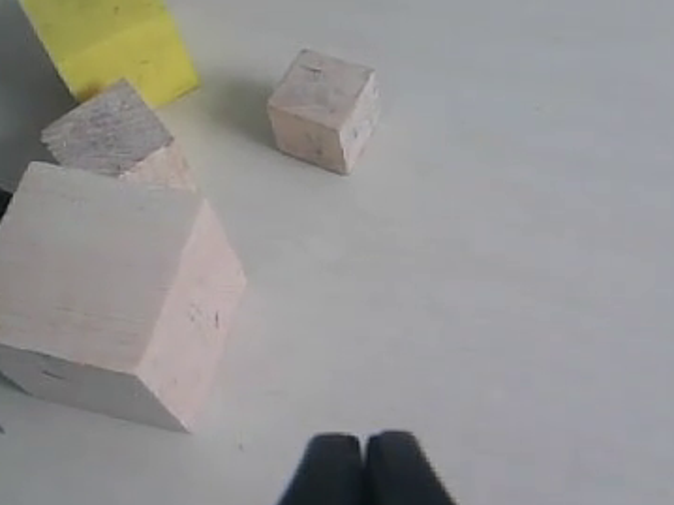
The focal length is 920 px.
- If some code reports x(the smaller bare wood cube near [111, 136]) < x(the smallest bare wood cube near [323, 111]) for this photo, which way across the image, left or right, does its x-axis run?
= right
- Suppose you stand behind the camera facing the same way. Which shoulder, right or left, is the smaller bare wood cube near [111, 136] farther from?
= right
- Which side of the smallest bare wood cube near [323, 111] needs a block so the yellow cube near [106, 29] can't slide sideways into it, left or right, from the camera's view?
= left
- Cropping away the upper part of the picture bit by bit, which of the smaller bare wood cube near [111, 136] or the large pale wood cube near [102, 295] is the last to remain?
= the large pale wood cube
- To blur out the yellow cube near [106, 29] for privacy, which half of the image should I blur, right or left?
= left
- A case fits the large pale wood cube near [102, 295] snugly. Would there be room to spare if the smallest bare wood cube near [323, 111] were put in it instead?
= yes
